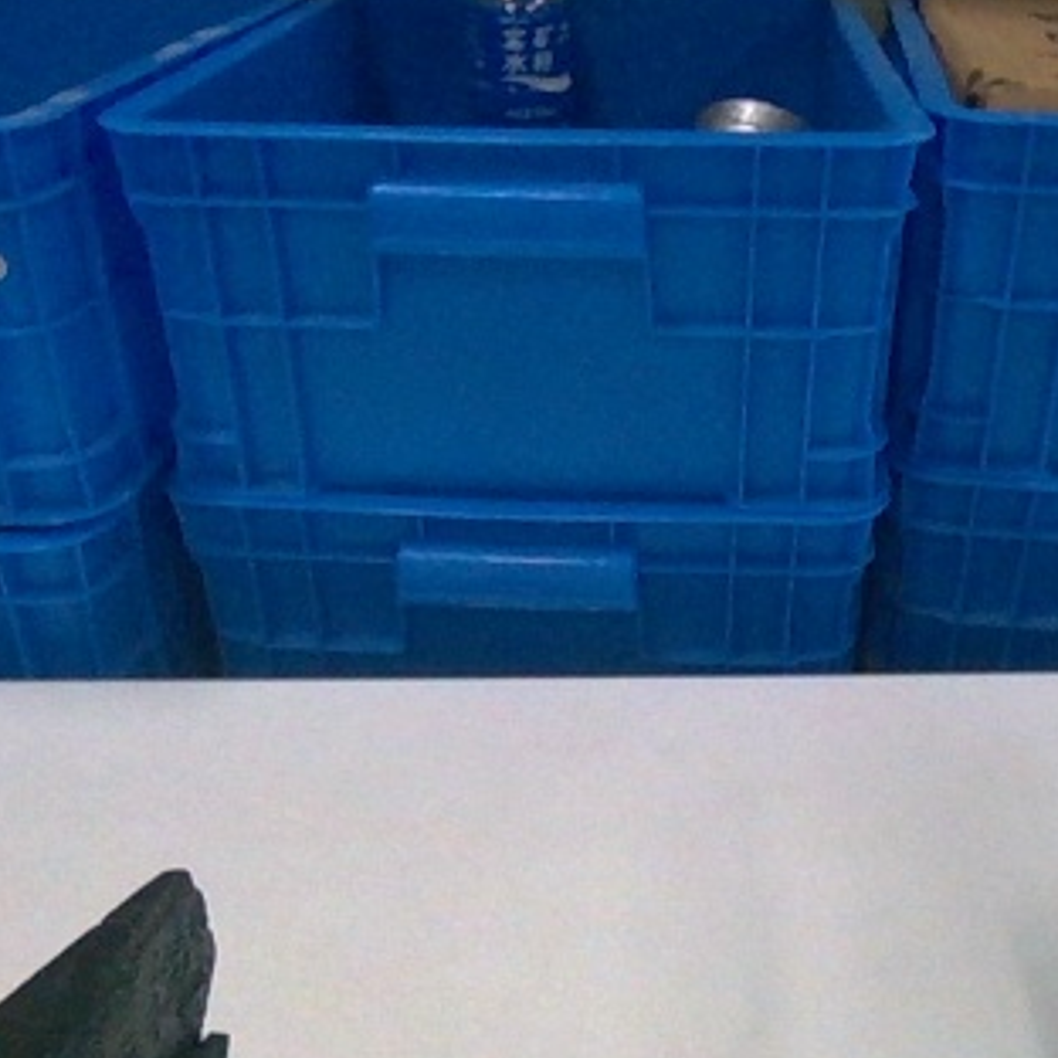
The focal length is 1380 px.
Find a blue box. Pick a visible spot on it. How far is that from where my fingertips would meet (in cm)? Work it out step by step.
Where the fingertips would meet: pixel (780, 890), depth ~ 10.0 cm
Blue box: pixel (625, 310), depth ~ 54.5 cm
Ahead = object depth - fingertip depth = 54.5 - 10.0 = 44.5 cm
Right of the fingertips ~ -2.3 cm
Down from the fingertips ~ -13.0 cm
Total distance = sqrt(ahead**2 + right**2 + down**2) = sqrt(44.5**2 + (-2.3)**2 + (-13.0)**2) = 46.4 cm
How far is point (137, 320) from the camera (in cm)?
56.8
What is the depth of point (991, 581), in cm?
64.7
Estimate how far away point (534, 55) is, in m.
0.800
